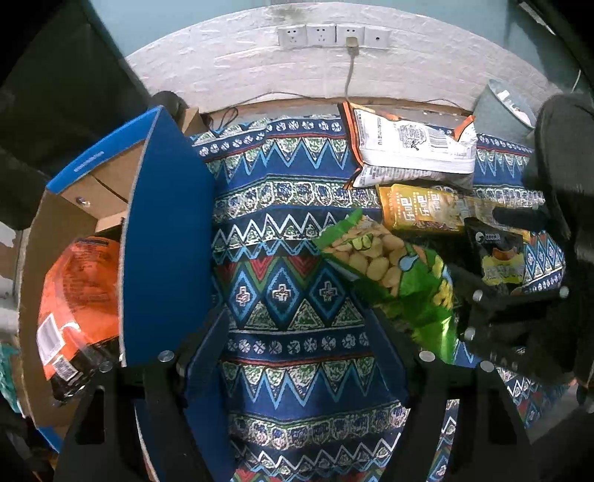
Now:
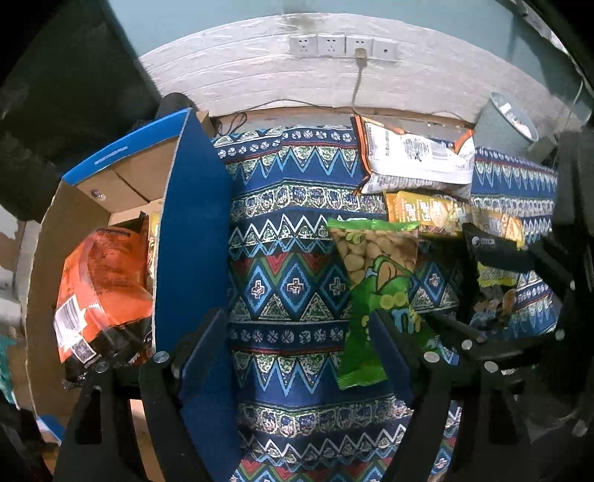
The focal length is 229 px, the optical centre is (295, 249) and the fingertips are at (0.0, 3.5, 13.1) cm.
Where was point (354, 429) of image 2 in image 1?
[350, 440]
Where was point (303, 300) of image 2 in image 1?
[290, 308]
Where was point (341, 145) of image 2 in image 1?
[330, 135]
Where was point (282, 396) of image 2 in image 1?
[272, 409]
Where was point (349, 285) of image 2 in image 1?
[341, 289]
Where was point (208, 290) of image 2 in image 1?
[187, 301]
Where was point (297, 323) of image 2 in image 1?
[285, 332]
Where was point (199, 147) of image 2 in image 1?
[172, 147]
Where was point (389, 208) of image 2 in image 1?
[383, 203]
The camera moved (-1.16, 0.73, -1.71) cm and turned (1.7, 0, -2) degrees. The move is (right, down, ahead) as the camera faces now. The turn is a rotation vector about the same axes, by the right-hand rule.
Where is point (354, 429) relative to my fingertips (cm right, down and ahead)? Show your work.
Match in image 1: (350, 440)
Lens distortion: too large to triangulate
Depth by eye ≈ 15.1 cm
Right of the camera ≈ 5.3 cm
Down from the camera ≈ 16.0 cm
From the fingertips = (right, down, depth) - fingertips = (5.3, 16.0, 15.1) - (0.0, 3.5, 13.1) = (5.3, 12.5, 2.0) cm
Would closing now pinch that exact spot? no
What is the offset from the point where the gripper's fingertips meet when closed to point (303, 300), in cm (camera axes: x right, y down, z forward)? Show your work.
Match in image 1: (290, 308)
Lens distortion: small
Without the rotation = (290, 308) rotated by (-1.7, 0, 2) degrees = (288, 315)
Disparity in x = 288 - 303 = -15 px
Pixels from centre = 288 - 295 = -7 px
Depth = (focal length × move right - pixels from centre × move ahead) / disparity = (229 × (-1.16) - (-7) × (-1.71)) / (-15) = (-265.64 - 11.97) / (-15) = -277.61 / (-15) = 18.5 cm
Right of the camera = (x - centre x) × depth / focal length = (303 - 295) × 18.5 / 229 = 0.6 cm
Down from the camera = (y - centre y) × depth / focal length = (300 - 249) × 18.5 / 229 = 4.1 cm
From the fingertips = (right, down, depth) - fingertips = (0.6, 4.1, 18.5) - (0.0, 3.5, 13.1) = (0.6, 0.6, 5.4) cm
Would closing now pinch that exact spot? no
